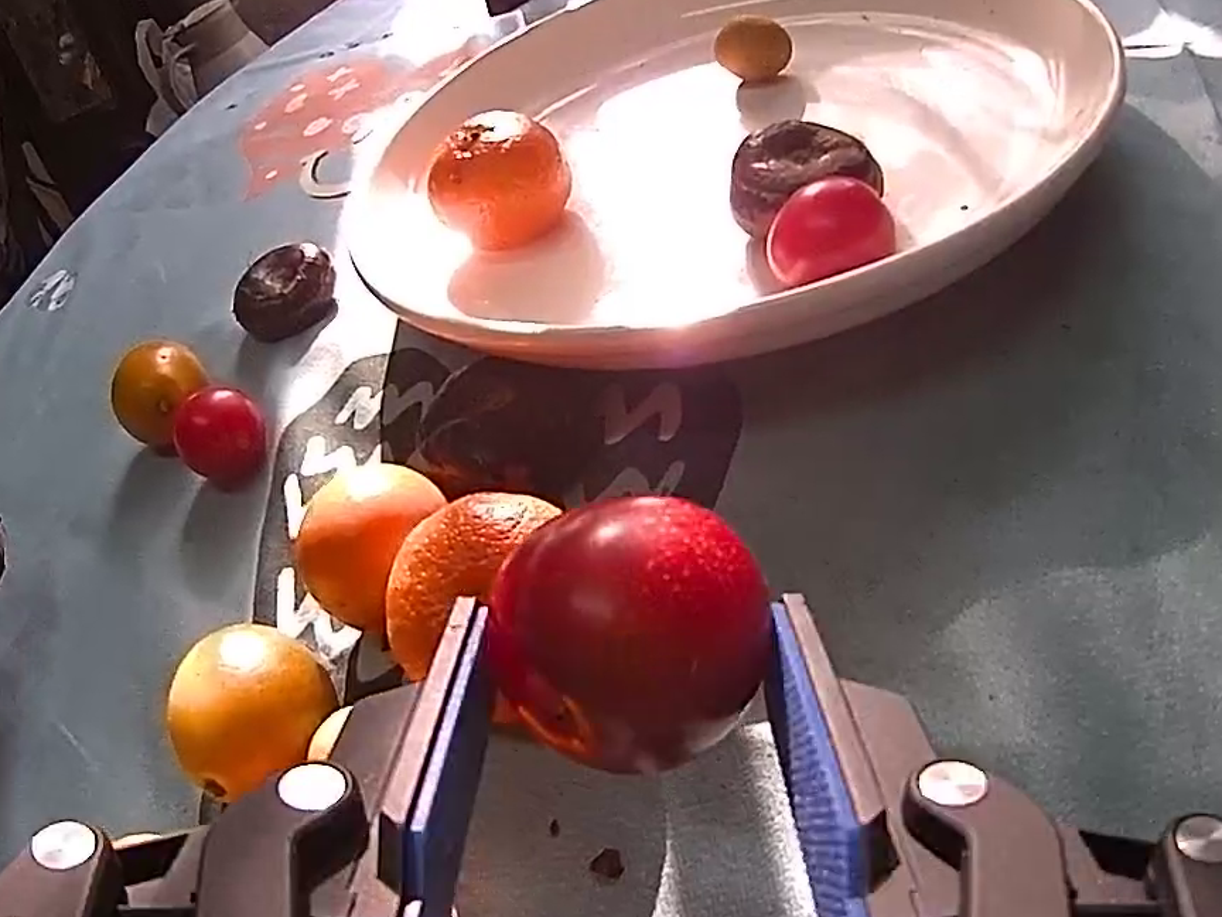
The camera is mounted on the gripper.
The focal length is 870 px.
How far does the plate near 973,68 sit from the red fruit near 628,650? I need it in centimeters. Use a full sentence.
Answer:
From the red fruit near 628,650 to the plate near 973,68 it is 25.6 centimeters.
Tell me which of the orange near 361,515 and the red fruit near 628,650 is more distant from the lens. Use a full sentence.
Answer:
Comparing the red fruit near 628,650 and the orange near 361,515, the more distant object is the orange.
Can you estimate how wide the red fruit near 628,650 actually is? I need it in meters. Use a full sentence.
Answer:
Width-wise, the red fruit near 628,650 comes in at 0.036 meters.
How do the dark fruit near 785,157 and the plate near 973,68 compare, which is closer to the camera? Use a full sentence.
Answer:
Of the two, the dark fruit near 785,157 and the plate near 973,68, the one nearest the camera is the dark fruit.
